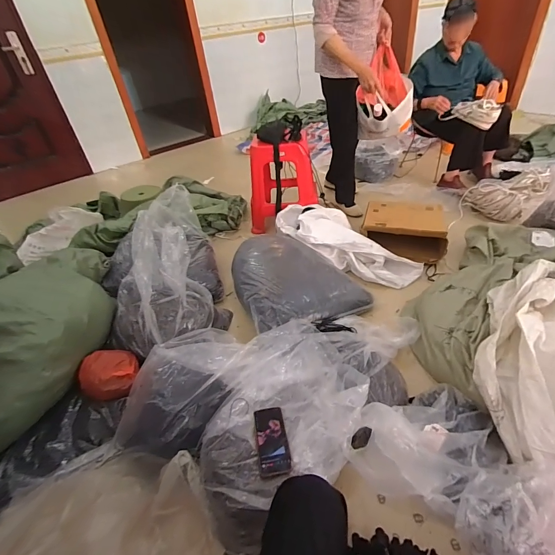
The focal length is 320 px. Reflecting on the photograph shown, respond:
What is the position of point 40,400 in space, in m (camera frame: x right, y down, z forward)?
(-0.693, 0.360, 0.942)

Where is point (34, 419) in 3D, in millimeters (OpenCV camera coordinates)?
(-720, 421, 953)

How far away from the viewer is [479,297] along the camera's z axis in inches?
43.78

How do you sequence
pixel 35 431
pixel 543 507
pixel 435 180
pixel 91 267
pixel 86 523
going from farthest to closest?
pixel 435 180 → pixel 91 267 → pixel 35 431 → pixel 86 523 → pixel 543 507

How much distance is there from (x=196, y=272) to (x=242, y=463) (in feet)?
2.67

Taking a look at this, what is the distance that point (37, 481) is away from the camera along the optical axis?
0.87 m

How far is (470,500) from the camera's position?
0.63m

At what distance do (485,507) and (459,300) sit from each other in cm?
60.8

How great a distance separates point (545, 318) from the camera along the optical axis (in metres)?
0.90

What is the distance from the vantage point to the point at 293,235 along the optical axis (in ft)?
4.98

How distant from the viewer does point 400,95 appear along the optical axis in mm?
1758

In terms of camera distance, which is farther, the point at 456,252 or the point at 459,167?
the point at 459,167

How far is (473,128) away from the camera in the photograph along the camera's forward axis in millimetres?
1897

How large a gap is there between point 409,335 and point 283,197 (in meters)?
1.53

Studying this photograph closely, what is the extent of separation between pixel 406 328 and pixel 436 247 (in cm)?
50.8

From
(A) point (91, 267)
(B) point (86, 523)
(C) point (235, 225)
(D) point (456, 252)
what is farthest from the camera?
(C) point (235, 225)

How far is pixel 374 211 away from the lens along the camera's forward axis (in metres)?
1.72

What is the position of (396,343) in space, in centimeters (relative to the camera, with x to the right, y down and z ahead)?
(40.0, 22.1, 107.8)

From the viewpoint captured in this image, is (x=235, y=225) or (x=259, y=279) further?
(x=235, y=225)

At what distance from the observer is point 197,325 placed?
1.12 m

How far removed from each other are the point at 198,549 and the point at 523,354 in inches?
35.83

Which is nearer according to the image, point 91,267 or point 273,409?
point 273,409

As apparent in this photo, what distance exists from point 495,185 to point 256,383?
170.0 cm
